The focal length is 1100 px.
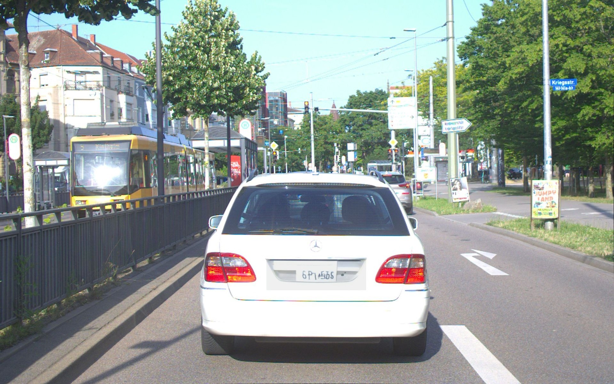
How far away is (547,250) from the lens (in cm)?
2049

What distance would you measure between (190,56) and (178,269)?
14941 millimetres

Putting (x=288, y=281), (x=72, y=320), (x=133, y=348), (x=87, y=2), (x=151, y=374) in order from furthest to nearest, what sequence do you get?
(x=87, y=2) → (x=72, y=320) → (x=133, y=348) → (x=151, y=374) → (x=288, y=281)

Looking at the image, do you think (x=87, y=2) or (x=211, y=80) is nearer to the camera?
(x=87, y=2)

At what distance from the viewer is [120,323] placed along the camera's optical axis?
9.94 meters

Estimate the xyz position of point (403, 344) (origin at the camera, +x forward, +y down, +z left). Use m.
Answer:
(7.54, 1.07, -0.68)

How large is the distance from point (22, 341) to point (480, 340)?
4.01 meters

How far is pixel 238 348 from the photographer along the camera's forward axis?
8747mm

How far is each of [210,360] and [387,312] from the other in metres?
1.59

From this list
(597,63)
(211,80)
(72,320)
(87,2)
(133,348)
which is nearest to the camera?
(133,348)

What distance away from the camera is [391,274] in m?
7.58

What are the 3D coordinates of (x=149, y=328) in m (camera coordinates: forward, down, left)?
(10.36, 1.32, 1.47)

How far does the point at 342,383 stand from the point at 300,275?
0.87 metres

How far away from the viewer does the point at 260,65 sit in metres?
29.9

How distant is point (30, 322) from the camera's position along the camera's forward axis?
8.77m

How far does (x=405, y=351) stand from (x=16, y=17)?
6.36 meters

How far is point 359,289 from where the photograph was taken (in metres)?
7.64

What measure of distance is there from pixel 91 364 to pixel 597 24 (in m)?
38.1

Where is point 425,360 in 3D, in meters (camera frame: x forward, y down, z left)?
(8.40, 1.31, -0.93)

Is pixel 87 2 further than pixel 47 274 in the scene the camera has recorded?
Yes

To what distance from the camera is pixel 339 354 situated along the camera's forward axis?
8.74 meters

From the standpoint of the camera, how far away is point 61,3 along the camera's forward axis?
1180cm

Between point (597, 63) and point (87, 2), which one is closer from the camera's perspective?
point (87, 2)
